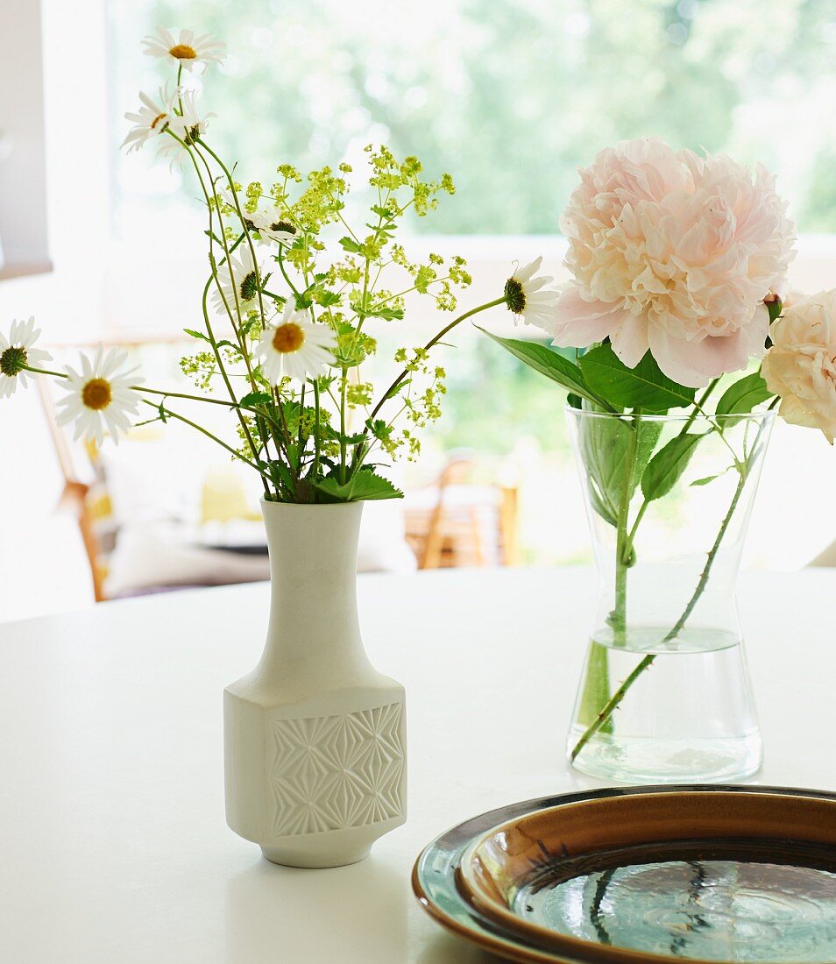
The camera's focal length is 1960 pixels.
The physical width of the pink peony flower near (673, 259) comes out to 13 centimeters.
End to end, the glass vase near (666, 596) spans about 20 centimeters.
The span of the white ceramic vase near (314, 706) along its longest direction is 18 centimeters.
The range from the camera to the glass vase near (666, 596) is 111 centimeters.
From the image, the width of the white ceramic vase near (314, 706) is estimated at 9 centimeters.
